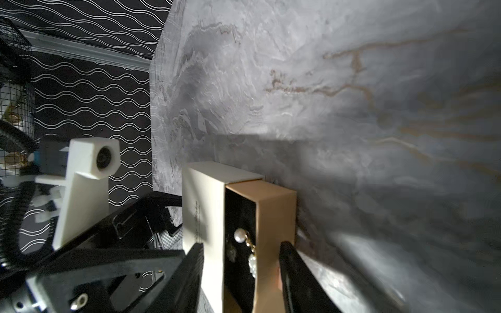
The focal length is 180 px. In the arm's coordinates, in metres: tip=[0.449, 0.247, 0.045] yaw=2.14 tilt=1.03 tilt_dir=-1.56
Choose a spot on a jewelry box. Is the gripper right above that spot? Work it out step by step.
Jewelry box: pixel (206, 217)
Going straight down, the gripper lands at: (244, 253)
Gap right in the image: about -0.053 m
Gap up in the image: about 0.004 m
Image right, in the arm's axes = (cos(yaw), sin(yaw)) = (cos(2.14), sin(2.14)) = (-0.539, 0.842)
Image up, in the arm's axes = (-sin(yaw), cos(yaw)) = (-0.842, -0.539)
Move = gap right * image right + gap up * image up = -0.053 * (-0.539, 0.842) + 0.004 * (-0.842, -0.539) = (0.025, -0.047) m
New position = tip + move = (0.449, 0.247) + (0.025, -0.047) = (0.474, 0.200) m
Length of the move = sqrt(0.025^2 + (-0.047)^2) = 0.053 m
Lined up (within 0.02 m)? 0.053 >= 0.02, so no
